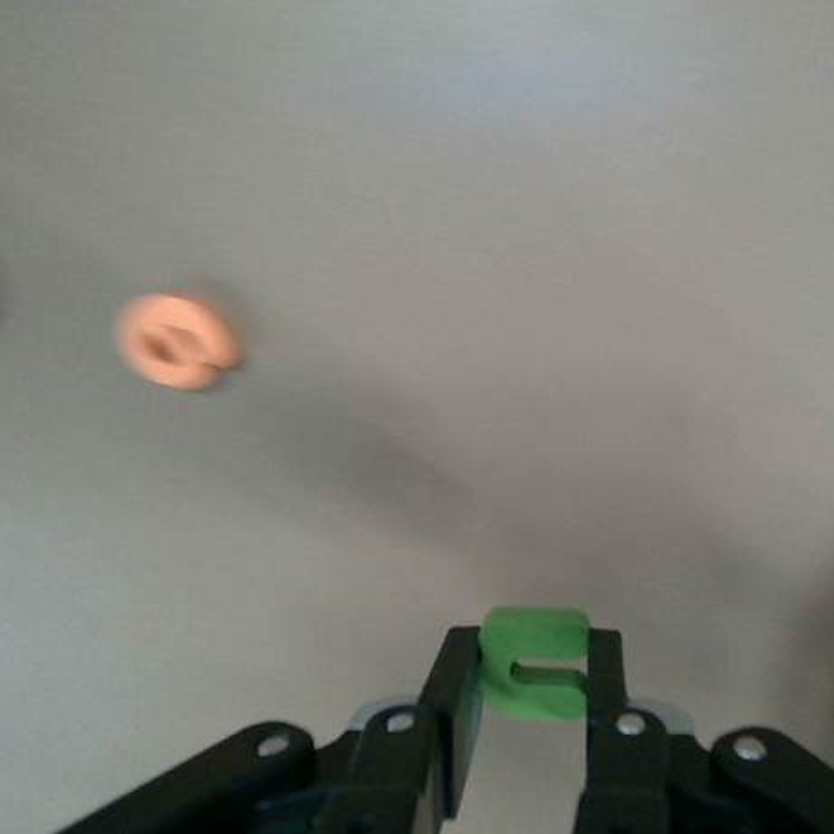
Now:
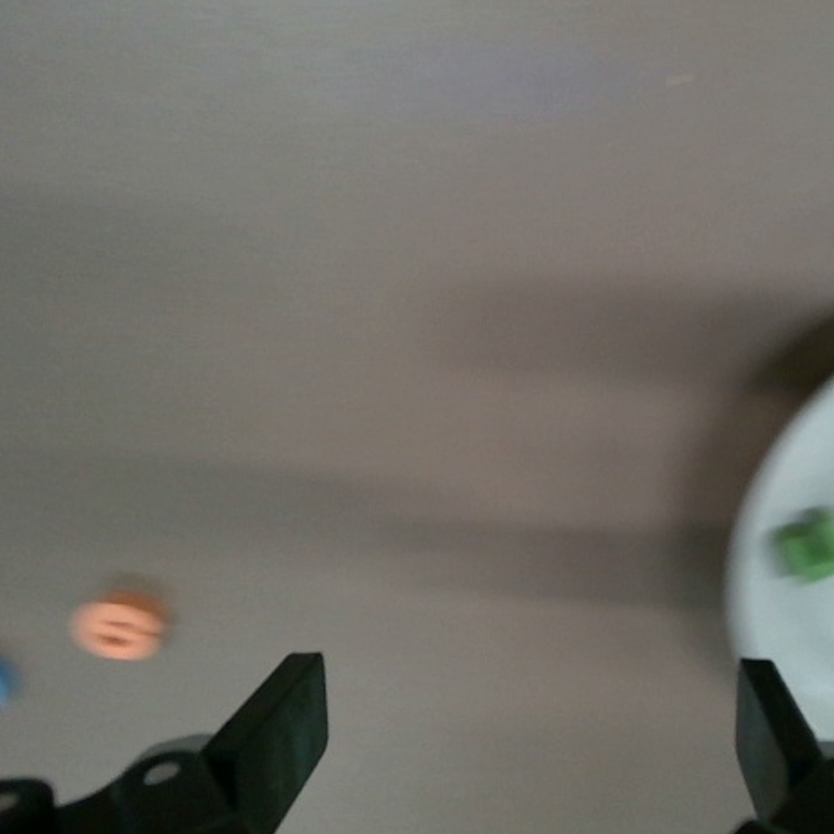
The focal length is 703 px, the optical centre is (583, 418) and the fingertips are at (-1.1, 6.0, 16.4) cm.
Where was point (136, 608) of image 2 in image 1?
[214, 323]
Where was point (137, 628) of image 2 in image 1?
[200, 350]
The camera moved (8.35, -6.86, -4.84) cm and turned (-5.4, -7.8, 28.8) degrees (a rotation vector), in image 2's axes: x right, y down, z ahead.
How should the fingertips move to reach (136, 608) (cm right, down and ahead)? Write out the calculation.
Match in image 1: (214, 323)
Lens distortion: small
Corrected for the turn = (214, 323) rotated by (5.4, 7.8, -28.8) degrees = (308, 423)
Parallax in y = 423 - 608 = -185 px
Pixels from centre = 423 - 418 = 5 px
Depth = (focal length * move down - pixels from centre * move ahead) / parallax = (703 * (-6.86) - 5 * (-4.84)) / (-185) = (-4822.58 - (-24.2)) / (-185) = -4798.38 / (-185) = 25.9 cm
Right of the camera ≈ -16.7 cm
Down from the camera ≈ 7.1 cm
From the fingertips = (right, down, depth) - fingertips = (-16.7, 7.1, 25.9) - (-1.1, 6.0, 16.4) = (-15.6, 1.1, 9.5) cm
Is that point where the fingertips would close? no
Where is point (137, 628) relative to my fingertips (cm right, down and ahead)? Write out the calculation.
Match in image 1: (200, 350)
Lens distortion: small
Corrected for the turn = (200, 350) rotated by (5.4, 7.8, -28.8) degrees = (310, 451)
Parallax in y = 451 - 628 = -177 px
Pixels from centre = 451 - 418 = 33 px
Depth = (focal length * move down - pixels from centre * move ahead) / parallax = (703 * (-6.86) - 33 * (-4.84)) / (-177) = (-4822.58 - (-159.72)) / (-177) = -4662.86 / (-177) = 26.3 cm
Right of the camera ≈ -16.9 cm
Down from the camera ≈ 7.9 cm
From the fingertips = (right, down, depth) - fingertips = (-16.9, 7.9, 26.3) - (-1.1, 6.0, 16.4) = (-15.8, 1.9, 9.9) cm
Is that point where the fingertips would close? no
